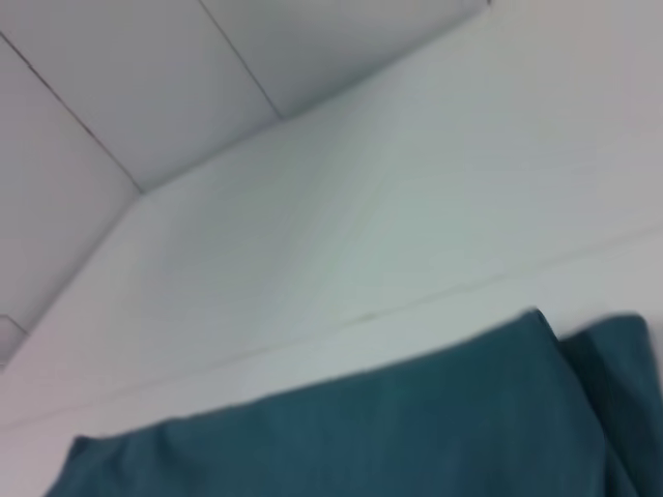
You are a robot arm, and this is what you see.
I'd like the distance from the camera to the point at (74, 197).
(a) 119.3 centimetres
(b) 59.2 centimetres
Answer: (a)
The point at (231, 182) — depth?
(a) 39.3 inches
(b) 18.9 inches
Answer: (a)
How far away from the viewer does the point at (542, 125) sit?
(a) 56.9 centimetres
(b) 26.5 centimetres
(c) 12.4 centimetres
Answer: (a)
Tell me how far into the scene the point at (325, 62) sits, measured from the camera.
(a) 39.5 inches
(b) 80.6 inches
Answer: (a)
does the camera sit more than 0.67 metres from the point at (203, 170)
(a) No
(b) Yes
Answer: (b)
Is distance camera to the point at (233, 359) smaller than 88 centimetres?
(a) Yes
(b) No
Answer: (a)
